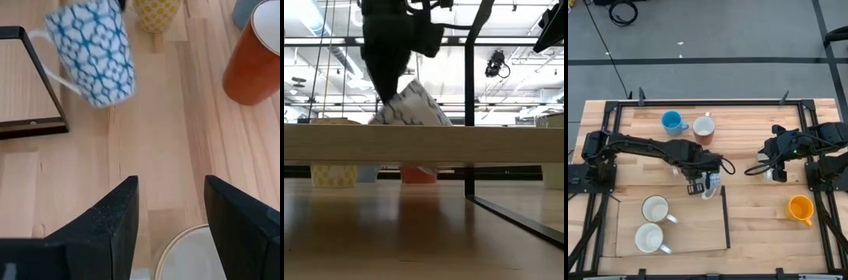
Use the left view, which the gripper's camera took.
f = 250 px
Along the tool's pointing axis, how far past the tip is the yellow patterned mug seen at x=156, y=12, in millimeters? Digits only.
311

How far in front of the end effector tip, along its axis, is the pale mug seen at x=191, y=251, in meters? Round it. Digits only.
0.14

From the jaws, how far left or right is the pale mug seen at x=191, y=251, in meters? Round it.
right by 0.04

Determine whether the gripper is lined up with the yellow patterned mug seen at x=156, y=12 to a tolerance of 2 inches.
no

